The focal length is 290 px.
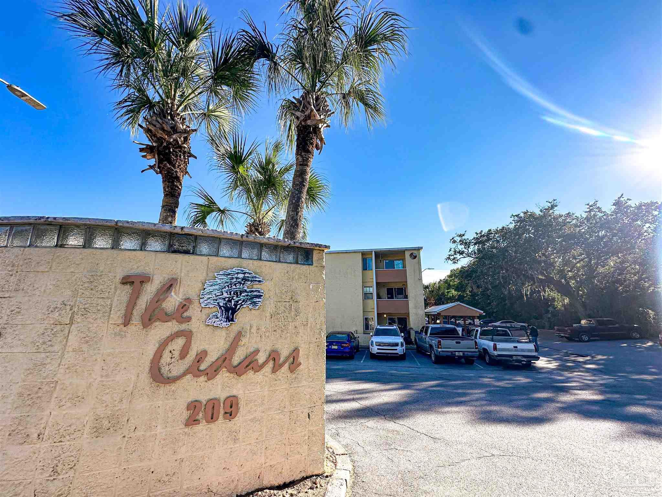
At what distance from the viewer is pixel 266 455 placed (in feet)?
10.6

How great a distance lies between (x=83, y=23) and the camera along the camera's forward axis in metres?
4.74

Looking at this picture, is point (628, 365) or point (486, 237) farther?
point (486, 237)

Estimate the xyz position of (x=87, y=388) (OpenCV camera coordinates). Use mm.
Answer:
(-2117, 1217, 2502)

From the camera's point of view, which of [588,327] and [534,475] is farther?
[588,327]

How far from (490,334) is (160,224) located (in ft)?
50.0

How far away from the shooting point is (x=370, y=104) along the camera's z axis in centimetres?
695

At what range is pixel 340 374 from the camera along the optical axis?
34.8 feet

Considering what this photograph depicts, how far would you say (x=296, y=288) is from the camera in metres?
3.73

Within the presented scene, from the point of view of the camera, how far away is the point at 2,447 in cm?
223

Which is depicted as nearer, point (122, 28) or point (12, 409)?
point (12, 409)

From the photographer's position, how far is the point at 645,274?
23.7m

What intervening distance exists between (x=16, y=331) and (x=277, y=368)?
234cm

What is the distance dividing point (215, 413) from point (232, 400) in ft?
0.65

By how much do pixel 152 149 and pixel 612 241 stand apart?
32.3 metres

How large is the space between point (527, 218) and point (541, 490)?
1152 inches

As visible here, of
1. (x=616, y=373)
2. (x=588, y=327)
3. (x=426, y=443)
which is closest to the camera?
(x=426, y=443)

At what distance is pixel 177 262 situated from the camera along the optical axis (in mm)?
3021

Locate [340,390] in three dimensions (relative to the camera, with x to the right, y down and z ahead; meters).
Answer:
(0.26, 4.05, 8.20)

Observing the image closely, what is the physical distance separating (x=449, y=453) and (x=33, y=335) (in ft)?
17.4

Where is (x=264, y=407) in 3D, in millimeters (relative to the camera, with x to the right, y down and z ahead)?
(-755, 1809, 3266)

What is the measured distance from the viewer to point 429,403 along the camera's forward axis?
6891 mm

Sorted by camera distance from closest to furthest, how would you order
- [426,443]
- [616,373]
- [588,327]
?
[426,443] → [616,373] → [588,327]
